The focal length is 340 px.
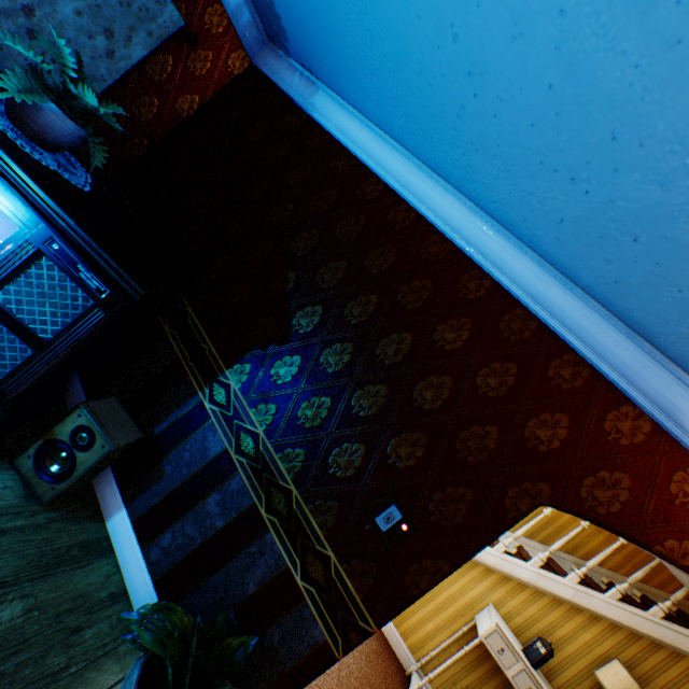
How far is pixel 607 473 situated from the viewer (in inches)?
66.7

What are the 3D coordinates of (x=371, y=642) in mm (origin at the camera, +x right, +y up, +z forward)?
(326, -3537, 4094)

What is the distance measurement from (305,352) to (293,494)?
0.88 m

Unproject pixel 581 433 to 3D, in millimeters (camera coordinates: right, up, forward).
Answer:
(1220, -456, 1771)

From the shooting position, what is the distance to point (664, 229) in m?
1.24

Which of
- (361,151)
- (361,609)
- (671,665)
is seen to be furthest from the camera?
(671,665)

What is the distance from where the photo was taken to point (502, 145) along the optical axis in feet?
5.34

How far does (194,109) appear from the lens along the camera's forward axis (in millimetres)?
3348

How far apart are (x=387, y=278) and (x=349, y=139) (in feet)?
4.07

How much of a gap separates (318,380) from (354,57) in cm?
206

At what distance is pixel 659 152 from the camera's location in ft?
3.56

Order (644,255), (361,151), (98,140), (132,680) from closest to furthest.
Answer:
1. (644,255)
2. (132,680)
3. (98,140)
4. (361,151)

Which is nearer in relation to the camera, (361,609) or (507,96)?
(507,96)

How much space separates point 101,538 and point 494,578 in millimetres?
4402

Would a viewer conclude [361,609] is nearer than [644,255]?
No

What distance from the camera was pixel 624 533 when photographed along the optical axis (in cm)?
161

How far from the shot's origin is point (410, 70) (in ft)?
5.94

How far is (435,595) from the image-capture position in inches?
176

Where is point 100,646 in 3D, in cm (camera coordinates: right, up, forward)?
(-131, -162, 184)

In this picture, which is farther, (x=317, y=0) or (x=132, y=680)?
(x=317, y=0)

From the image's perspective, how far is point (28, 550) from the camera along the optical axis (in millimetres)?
1863

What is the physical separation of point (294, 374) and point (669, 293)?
1922mm

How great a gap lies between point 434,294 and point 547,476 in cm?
118
